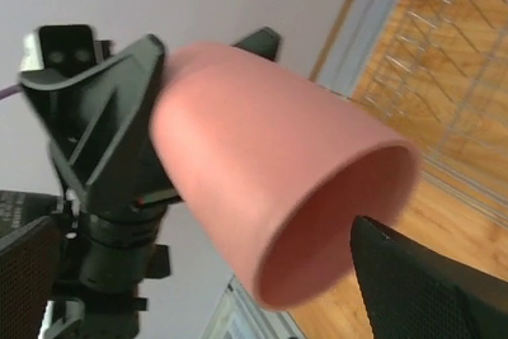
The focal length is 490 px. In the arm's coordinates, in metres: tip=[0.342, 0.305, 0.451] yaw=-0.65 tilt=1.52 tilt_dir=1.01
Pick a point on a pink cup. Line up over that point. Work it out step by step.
Pink cup: pixel (274, 161)
Spot straight below the gripper: (254, 236)
Offset right in the image ≈ 0.012 m
Offset up in the image ≈ 0.023 m
Image right, in the arm's axes = (cos(yaw), sin(yaw)) = (cos(-0.65), sin(-0.65)) = (0.796, -0.605)
Image up, in the arm's axes = (-sin(yaw), cos(yaw)) = (0.605, 0.796)
Move = offset right · image right + offset up · image up = 0.012 · (0.796, -0.605) + 0.023 · (0.605, 0.796) = (0.023, 0.011) m
Target = tip + move = (0.342, 0.305) + (0.023, 0.011) = (0.365, 0.316) m
Distance to move = √(0.023² + 0.011²) = 0.025 m
Lined up already (within 0.02 m)? 0.025 ≥ 0.02, so no
